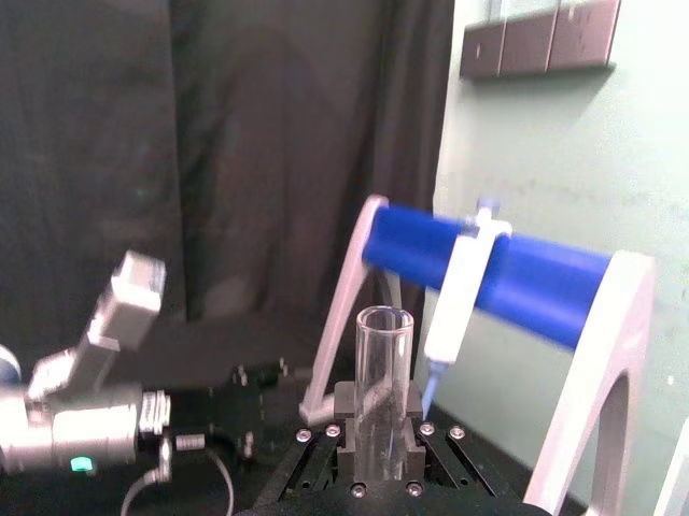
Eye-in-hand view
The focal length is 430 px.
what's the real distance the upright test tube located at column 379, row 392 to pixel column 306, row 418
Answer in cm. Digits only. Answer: 42.2
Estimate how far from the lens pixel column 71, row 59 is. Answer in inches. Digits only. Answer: 21.9
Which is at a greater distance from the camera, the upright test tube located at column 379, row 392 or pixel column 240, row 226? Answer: pixel column 240, row 226
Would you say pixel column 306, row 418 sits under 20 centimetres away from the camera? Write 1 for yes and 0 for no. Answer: 0
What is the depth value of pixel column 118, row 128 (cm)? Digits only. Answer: 60.8
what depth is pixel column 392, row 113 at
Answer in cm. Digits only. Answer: 80.5
